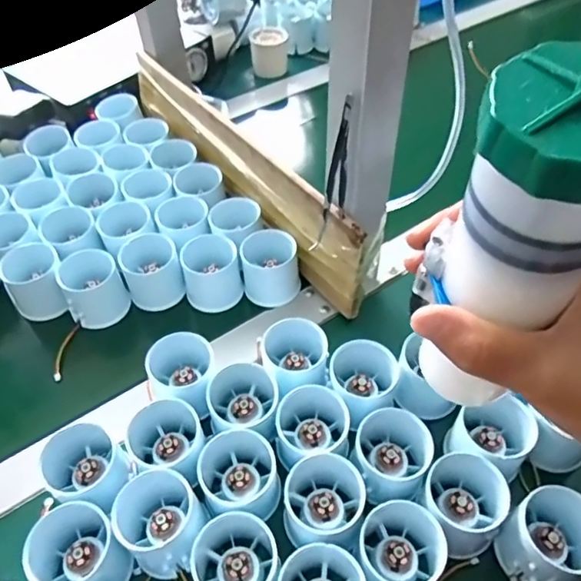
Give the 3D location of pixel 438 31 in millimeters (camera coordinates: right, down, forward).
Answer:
(254, -445, 931)

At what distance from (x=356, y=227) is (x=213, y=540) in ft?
0.81

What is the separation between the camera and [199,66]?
30.78 inches

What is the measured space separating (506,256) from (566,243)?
0.02 m

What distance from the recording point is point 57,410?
113.6cm

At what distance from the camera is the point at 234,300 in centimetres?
52.4

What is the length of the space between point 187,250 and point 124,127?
0.742 feet

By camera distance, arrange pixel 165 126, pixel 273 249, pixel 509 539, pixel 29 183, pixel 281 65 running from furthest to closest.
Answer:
pixel 281 65, pixel 165 126, pixel 29 183, pixel 273 249, pixel 509 539

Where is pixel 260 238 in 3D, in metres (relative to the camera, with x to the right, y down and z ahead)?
(-0.028, -0.049, 0.512)

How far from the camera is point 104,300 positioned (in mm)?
506

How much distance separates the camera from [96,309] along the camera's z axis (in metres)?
0.51

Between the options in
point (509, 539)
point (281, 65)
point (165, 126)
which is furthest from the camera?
point (281, 65)

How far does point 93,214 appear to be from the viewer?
1.761 ft

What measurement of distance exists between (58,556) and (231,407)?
14.9 centimetres

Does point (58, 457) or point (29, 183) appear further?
point (29, 183)

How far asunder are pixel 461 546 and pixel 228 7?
0.76 m

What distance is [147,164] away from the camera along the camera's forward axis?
59.8cm

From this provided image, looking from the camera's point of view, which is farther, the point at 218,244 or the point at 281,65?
the point at 281,65

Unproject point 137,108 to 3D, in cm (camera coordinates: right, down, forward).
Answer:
(-18.9, -22.5, 67.1)

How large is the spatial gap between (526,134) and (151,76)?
1.855ft

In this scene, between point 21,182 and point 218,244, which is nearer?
point 218,244

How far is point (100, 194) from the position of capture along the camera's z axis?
22.99 inches

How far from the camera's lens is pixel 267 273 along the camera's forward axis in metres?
0.51
